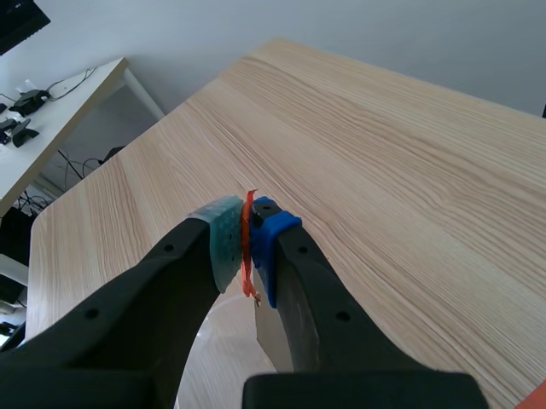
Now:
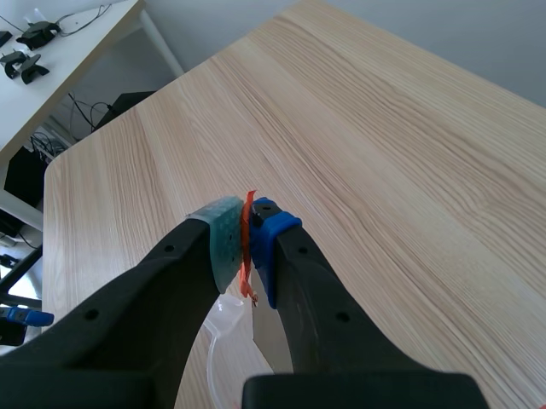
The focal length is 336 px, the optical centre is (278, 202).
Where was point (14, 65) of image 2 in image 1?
[6, 131]
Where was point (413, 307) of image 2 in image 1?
[390, 308]
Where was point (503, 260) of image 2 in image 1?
[474, 249]
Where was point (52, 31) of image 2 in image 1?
[42, 97]
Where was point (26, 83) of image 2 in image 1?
[17, 146]
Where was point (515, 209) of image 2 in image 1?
[480, 198]
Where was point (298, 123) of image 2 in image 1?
[268, 148]
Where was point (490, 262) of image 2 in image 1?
[462, 253]
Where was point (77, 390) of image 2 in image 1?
on the gripper
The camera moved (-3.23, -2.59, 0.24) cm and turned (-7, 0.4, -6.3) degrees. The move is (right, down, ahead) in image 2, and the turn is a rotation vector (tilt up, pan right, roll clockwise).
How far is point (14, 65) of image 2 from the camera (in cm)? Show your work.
Same point in image 1: (6, 131)
Lens distortion: small
Corrected for the turn = (6, 131) rotated by (7, -0.4, 6.3) degrees = (3, 55)
Disparity in x = 3 - 14 = -11 px
Pixels from centre = 3 - 278 = -275 px
Depth = (focal length * move right - pixels from centre * move ahead) / disparity = (336 * (-3.23) - (-275) * 0.24) / (-11) = (-1085.28 - (-66)) / (-11) = -1019.28 / (-11) = 92.7 cm
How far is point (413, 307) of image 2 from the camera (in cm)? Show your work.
Same point in image 1: (390, 308)
Lens distortion: small
Corrected for the turn = (390, 308) rotated by (7, -0.4, 6.3) degrees = (374, 275)
Disparity in x = 374 - 413 = -39 px
Pixels from centre = 374 - 278 = 96 px
Depth = (focal length * move right - pixels from centre * move ahead) / disparity = (336 * (-3.23) - 96 * 0.24) / (-39) = (-1085.28 - 23.04) / (-39) = -1108.32 / (-39) = 28.4 cm
